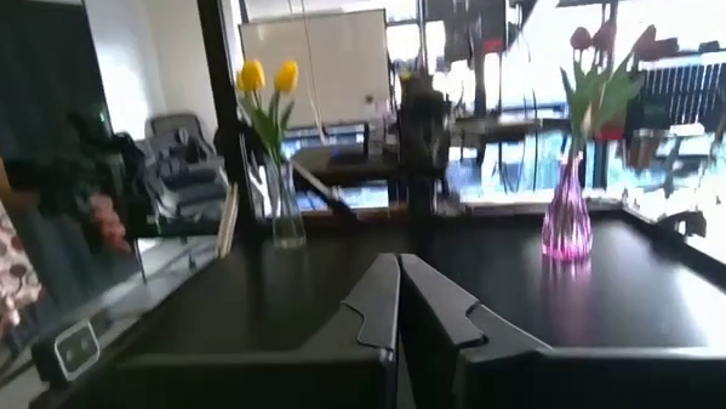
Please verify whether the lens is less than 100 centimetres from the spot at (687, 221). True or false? true
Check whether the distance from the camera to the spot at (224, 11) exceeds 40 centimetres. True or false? true
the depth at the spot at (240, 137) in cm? 76.3 centimetres from the camera.
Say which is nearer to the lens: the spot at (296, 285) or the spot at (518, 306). That would be the spot at (518, 306).
